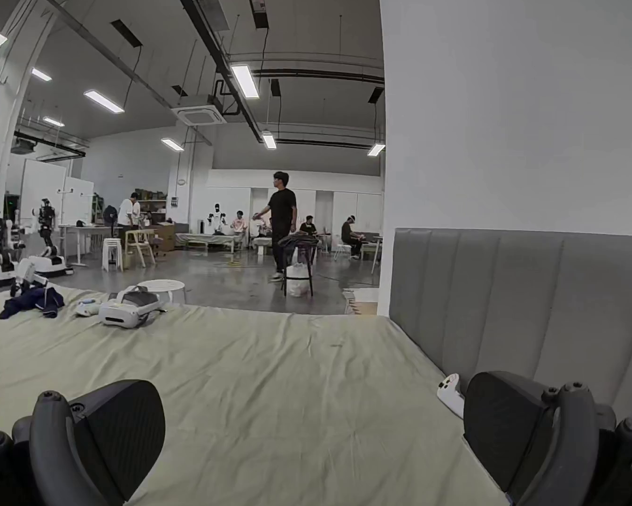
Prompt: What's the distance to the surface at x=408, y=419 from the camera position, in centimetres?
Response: 44.3 centimetres or so.

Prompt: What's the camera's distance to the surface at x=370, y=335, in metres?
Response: Its depth is about 0.888 metres.

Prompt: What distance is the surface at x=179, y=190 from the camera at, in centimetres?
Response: 758.8 centimetres from the camera.

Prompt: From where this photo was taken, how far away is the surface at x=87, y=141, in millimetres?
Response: Roughly 6906 millimetres.

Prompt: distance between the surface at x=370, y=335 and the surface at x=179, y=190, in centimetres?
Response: Estimated: 839.2 centimetres.

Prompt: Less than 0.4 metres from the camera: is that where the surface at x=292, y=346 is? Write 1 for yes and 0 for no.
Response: 0

